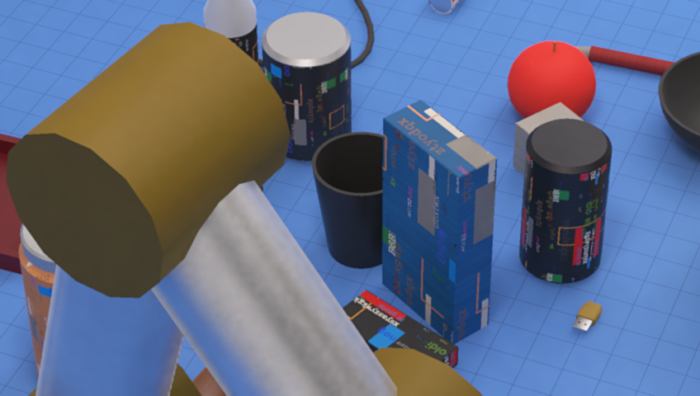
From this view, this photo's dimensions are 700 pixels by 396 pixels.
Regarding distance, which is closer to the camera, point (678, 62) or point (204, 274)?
point (204, 274)

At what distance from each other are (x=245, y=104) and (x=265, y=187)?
1.916 ft

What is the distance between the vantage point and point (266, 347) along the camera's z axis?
1.14 m

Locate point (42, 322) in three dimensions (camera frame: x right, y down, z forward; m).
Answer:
(-0.223, 0.091, 1.485)

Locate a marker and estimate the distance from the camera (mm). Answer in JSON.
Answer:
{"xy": [626, 59], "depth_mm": 1830}

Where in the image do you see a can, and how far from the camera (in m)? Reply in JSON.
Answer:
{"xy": [565, 200], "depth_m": 1.566}

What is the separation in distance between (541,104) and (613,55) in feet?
0.43

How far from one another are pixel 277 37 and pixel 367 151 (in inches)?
5.19

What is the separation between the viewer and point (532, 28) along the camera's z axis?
1.89 m

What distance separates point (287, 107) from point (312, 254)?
131 mm

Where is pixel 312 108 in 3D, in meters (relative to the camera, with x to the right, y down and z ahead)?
(-0.031, -0.074, 1.700)

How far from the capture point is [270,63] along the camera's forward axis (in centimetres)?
168.7

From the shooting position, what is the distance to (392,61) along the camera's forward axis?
1849mm

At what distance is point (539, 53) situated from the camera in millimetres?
1743

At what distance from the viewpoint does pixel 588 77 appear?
174.1 cm

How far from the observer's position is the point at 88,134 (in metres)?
1.09

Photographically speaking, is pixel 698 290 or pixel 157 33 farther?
pixel 698 290

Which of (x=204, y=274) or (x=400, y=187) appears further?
(x=400, y=187)

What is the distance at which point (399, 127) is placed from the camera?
1.51m
